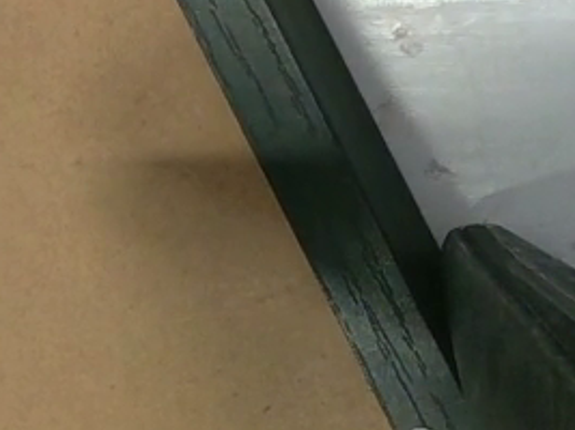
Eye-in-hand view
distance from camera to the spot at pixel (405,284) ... 14.8 cm
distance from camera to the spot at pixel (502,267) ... 12.8 cm
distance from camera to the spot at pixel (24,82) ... 17.5 cm
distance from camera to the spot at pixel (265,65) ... 14.7 cm
